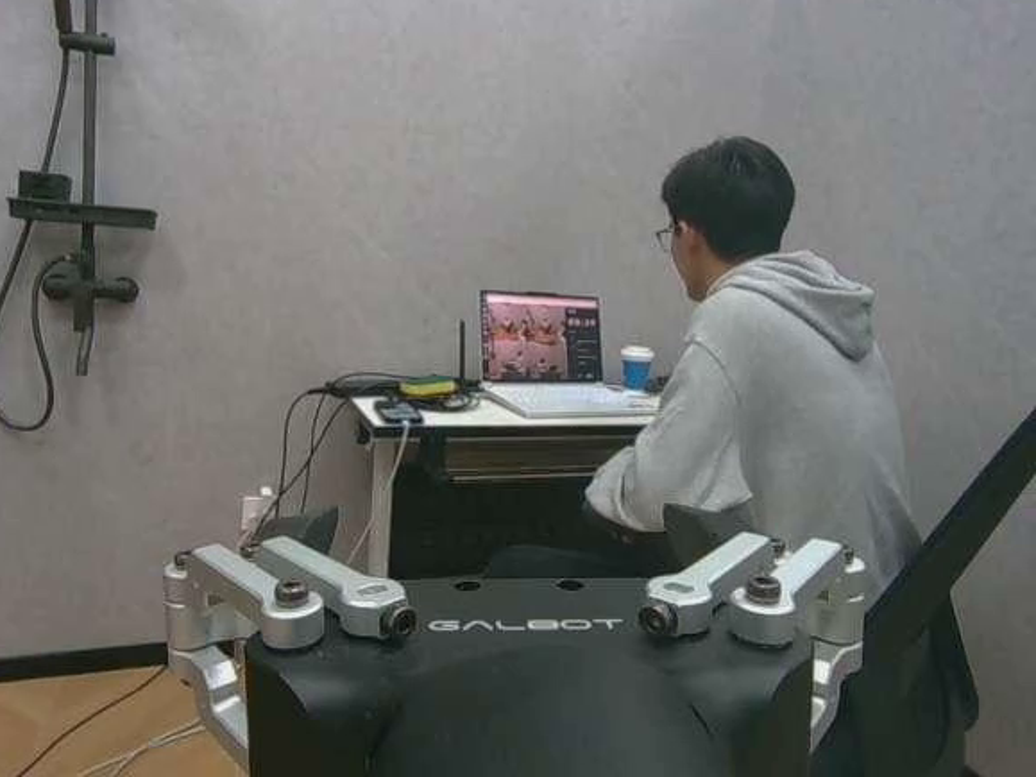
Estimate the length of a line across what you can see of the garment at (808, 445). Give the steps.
Actual size ≈ 37.6 cm
Edge pixels: (677, 365), (906, 505)
Size in pixels = √((906 − 677)² + (505 − 365)²) = 268 px
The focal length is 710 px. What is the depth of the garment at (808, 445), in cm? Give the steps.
Distance from the camera = focal length × actual size / size in pixels = 710 × 37.6 / 268 = 99.6 cm
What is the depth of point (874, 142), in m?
1.767
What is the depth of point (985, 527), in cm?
83.3
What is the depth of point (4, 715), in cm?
156.1
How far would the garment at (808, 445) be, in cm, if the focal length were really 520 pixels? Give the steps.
Distance from the camera = focal length × actual size / size in pixels = 520 × 37.6 / 268 = 73.0 cm
